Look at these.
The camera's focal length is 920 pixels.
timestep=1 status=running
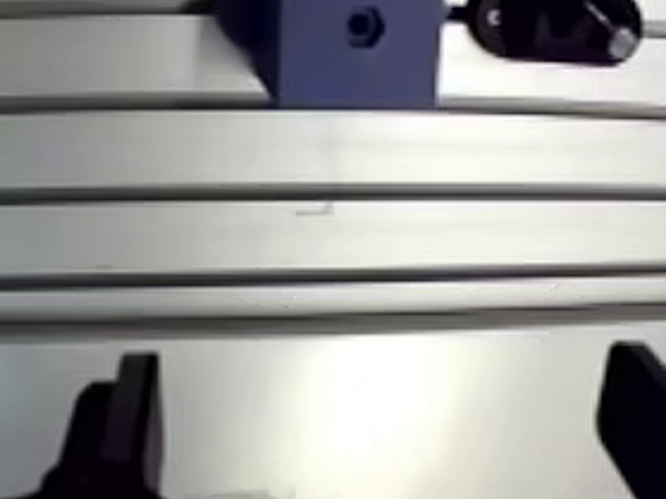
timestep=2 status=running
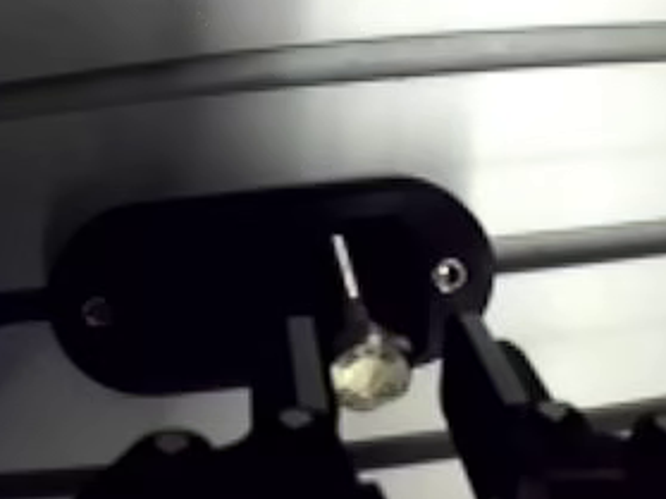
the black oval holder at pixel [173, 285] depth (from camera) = 8.1 inches
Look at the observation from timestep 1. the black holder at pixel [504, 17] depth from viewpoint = 18.5 inches
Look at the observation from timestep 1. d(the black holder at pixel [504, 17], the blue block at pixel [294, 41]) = 5.3 inches
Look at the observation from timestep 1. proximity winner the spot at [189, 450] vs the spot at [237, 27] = the spot at [237, 27]
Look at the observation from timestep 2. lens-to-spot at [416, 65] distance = 8.4 inches
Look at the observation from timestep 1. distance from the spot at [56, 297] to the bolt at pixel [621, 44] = 13.1 inches
